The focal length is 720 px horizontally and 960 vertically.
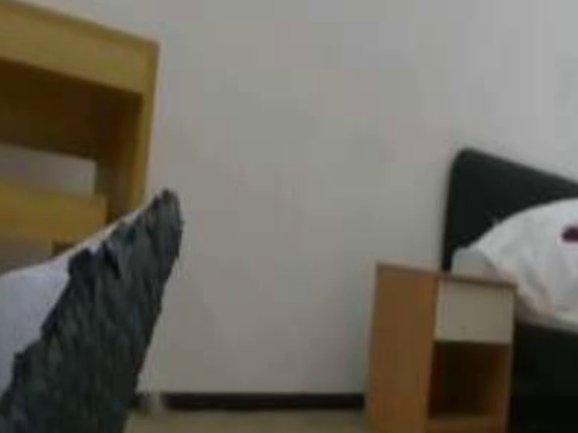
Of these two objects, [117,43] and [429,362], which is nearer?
[117,43]

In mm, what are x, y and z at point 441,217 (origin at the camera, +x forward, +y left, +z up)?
(2761, -609, 1)

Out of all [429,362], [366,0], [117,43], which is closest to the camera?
[117,43]

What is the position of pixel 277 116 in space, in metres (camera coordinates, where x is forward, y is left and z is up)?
(2.421, 0.025, 0.253)

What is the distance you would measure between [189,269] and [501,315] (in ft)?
3.292

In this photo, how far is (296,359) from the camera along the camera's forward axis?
2.462 m

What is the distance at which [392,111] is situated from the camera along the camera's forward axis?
2646mm

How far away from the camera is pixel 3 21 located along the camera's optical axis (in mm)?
1665

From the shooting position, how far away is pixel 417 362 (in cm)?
216.1

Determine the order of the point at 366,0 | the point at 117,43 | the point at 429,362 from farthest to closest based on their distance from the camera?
the point at 366,0 > the point at 429,362 > the point at 117,43

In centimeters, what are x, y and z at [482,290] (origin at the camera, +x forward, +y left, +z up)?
(222.7, -62.7, -17.7)

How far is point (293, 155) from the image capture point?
2.454 meters

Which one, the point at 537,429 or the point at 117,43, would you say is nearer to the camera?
the point at 117,43

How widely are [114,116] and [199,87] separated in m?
0.440

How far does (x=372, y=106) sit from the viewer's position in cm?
259.8

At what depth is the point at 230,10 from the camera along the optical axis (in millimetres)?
2342

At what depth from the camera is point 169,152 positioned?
2.257 m

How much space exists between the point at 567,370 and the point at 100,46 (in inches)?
61.13

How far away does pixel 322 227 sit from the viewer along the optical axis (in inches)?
98.93

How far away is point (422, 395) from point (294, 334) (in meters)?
0.512

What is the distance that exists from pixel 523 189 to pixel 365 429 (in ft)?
3.582

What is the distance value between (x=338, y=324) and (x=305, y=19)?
0.806 meters
